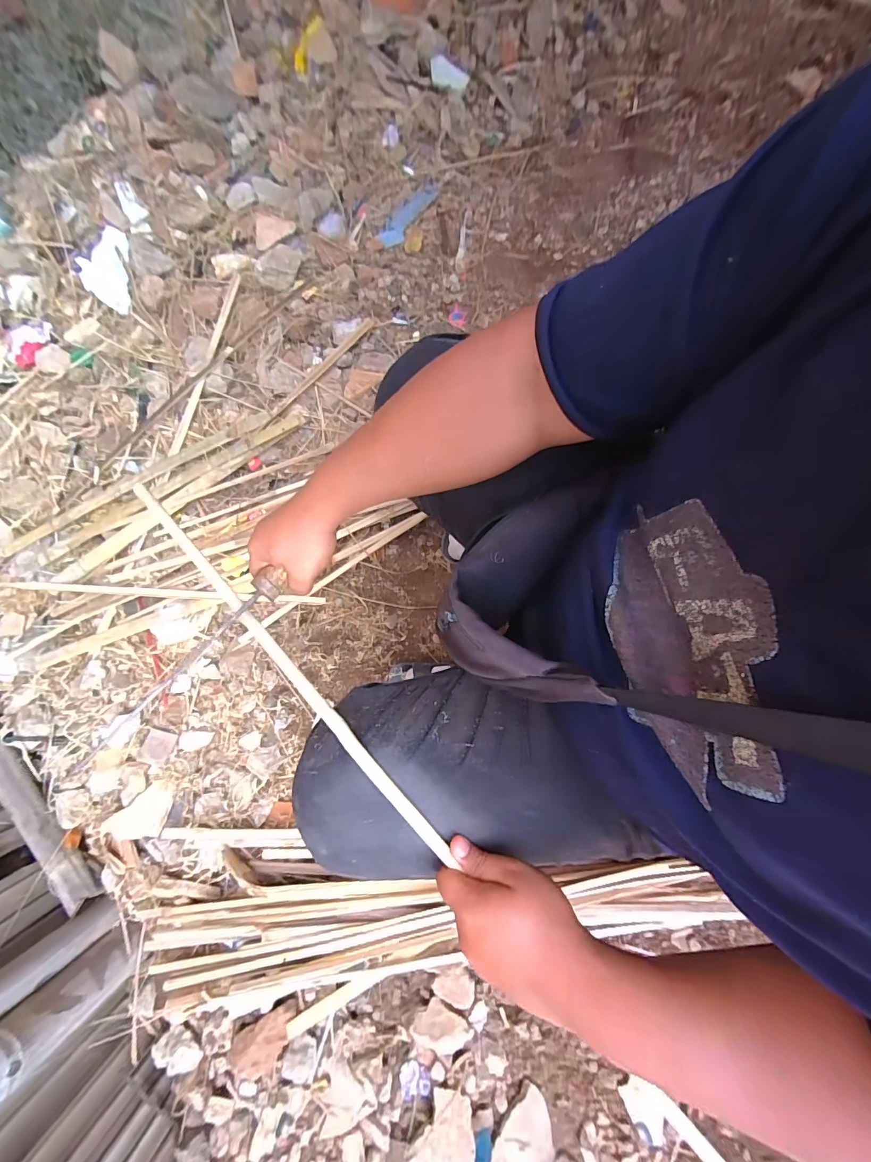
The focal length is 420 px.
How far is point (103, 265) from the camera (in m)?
0.873
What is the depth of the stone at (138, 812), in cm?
69.0
